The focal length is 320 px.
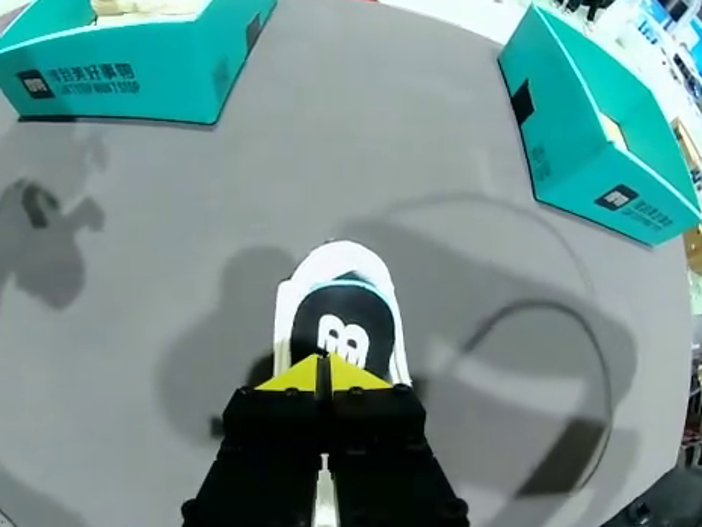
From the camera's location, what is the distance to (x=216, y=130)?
0.304 m

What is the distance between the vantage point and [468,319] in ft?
0.986

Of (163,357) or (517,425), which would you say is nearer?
(163,357)

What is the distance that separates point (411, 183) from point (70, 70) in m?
0.407

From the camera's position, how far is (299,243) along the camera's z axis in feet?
0.947

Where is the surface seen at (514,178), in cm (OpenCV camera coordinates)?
(21.2, -10.4, 36.4)

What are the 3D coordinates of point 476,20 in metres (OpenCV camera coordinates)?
(0.905, -1.609, 1.587)

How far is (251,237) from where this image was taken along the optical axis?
28.1 centimetres

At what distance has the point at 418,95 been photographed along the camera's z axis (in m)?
0.373

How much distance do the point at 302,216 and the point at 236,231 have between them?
2.52 inches

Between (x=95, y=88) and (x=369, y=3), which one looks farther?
(x=369, y=3)

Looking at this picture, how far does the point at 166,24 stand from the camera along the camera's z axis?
0.565ft

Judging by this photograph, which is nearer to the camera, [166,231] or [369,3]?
[166,231]

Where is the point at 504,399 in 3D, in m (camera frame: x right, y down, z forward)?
(0.162, 0.142, 0.285)

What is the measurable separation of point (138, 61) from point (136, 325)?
0.250 metres

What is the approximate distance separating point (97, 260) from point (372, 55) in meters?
0.430

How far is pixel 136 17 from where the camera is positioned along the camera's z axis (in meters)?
0.291

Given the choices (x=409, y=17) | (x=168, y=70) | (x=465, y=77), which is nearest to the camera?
(x=168, y=70)

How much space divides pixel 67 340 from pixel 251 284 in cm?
20.4

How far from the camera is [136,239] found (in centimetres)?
25.7

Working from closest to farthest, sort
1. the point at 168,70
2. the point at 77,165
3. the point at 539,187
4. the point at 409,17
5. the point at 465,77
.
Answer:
1. the point at 168,70
2. the point at 77,165
3. the point at 539,187
4. the point at 465,77
5. the point at 409,17

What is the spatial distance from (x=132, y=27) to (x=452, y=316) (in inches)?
15.62

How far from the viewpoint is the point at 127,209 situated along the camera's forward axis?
0.860 feet
